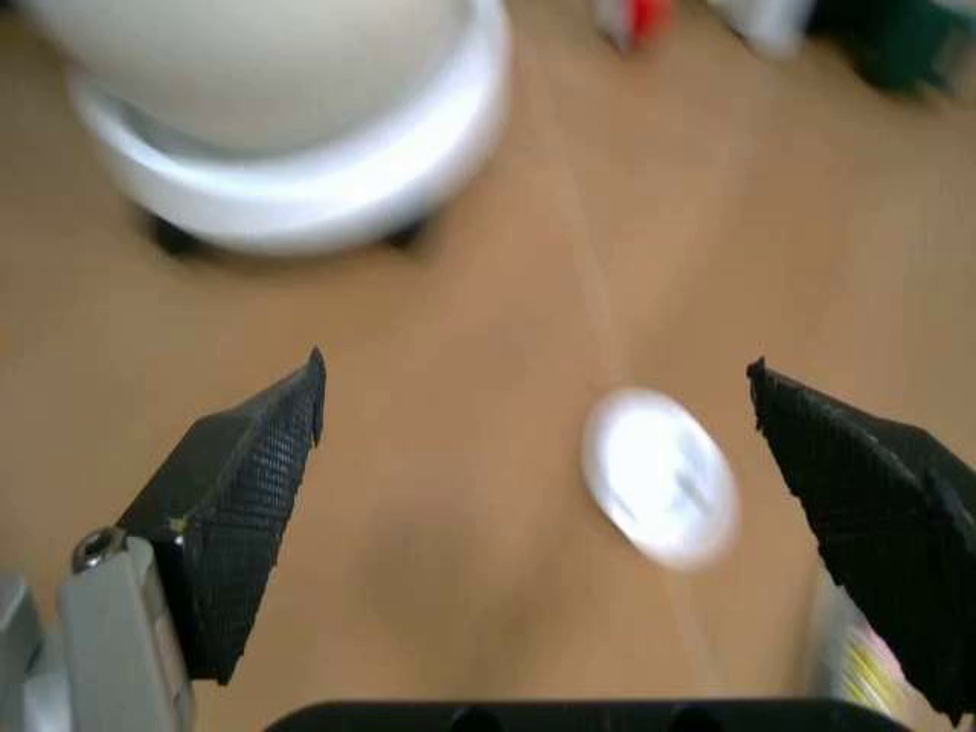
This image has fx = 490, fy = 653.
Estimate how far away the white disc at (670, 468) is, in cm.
36.5
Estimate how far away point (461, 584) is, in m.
0.327
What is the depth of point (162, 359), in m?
0.405
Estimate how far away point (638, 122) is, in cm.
54.9
